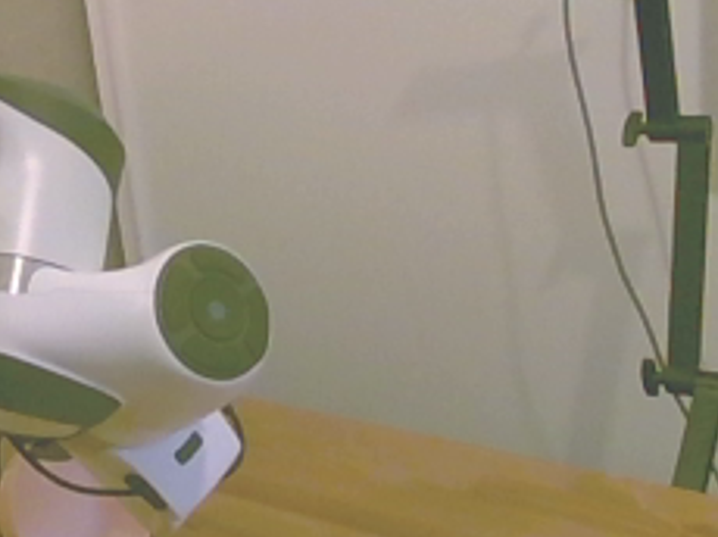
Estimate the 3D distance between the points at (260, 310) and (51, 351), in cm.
10.5
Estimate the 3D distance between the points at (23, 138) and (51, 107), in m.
0.02
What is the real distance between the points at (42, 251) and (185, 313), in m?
0.08
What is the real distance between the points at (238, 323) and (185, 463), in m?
0.15
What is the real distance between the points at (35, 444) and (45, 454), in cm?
0.9
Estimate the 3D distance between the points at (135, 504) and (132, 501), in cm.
0.3
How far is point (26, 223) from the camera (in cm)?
60.5
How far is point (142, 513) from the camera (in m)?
0.78
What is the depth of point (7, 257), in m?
0.59
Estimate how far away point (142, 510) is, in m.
0.78
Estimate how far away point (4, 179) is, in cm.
61.3
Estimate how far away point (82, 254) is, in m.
0.62
